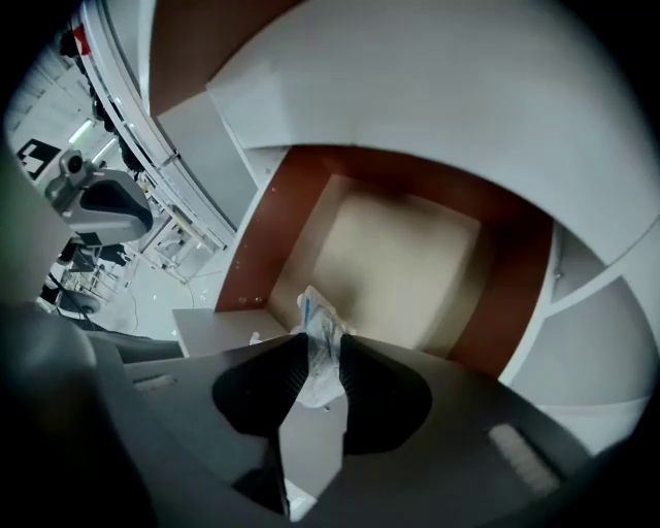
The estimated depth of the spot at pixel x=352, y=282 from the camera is 0.215 m.
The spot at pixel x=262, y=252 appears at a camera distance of 0.215 m.
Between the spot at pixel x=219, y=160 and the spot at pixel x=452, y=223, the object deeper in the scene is the spot at pixel x=219, y=160.
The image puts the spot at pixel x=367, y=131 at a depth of 0.065 m.
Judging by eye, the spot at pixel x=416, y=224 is 0.189 m from the camera.
